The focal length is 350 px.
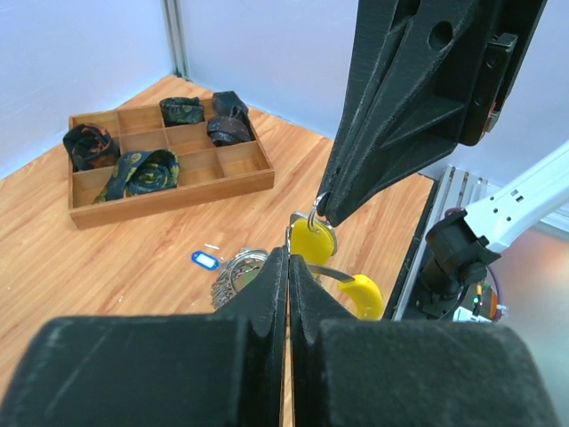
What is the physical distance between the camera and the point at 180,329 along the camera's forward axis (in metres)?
0.034

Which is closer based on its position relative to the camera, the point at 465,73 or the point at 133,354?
the point at 133,354

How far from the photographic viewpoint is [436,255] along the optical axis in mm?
492

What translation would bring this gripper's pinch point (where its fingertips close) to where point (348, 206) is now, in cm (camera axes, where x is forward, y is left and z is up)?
(0.0, -2.6, 2.3)

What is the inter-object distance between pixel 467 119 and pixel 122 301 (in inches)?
19.96

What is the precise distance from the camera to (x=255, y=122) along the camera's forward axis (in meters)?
0.806

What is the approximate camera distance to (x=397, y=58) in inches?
5.12

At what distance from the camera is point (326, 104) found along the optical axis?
0.808 meters

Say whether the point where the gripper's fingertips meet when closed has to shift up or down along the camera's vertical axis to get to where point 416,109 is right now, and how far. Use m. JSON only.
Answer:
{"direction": "up", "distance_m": 0.066}

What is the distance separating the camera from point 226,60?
33.68 inches

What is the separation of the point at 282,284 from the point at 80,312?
50.3 centimetres

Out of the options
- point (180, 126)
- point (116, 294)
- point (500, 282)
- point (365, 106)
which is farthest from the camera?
point (180, 126)

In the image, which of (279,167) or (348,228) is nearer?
(348,228)

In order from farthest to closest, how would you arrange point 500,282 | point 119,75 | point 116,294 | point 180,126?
point 119,75, point 180,126, point 500,282, point 116,294

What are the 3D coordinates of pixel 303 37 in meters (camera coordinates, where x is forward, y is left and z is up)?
(0.728, -0.029, 0.377)

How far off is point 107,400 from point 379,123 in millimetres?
128

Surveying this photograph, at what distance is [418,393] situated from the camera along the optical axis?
0.100 feet

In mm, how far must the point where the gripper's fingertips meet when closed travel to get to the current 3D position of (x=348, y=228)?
497

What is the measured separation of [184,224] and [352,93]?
512 millimetres

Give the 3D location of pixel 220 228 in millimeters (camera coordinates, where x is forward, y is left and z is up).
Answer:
(608, 122, -20)

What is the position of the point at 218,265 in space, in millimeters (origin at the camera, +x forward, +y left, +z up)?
(558, 115, -78)

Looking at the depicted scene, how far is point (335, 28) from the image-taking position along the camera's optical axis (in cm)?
68.5

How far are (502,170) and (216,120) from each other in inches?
23.47

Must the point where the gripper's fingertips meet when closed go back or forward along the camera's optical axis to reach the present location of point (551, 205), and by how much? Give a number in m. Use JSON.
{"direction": "forward", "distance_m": 0.254}

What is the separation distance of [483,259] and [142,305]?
1.570 feet

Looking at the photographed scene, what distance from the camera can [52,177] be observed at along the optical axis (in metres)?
0.644

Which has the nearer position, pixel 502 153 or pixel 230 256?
pixel 230 256
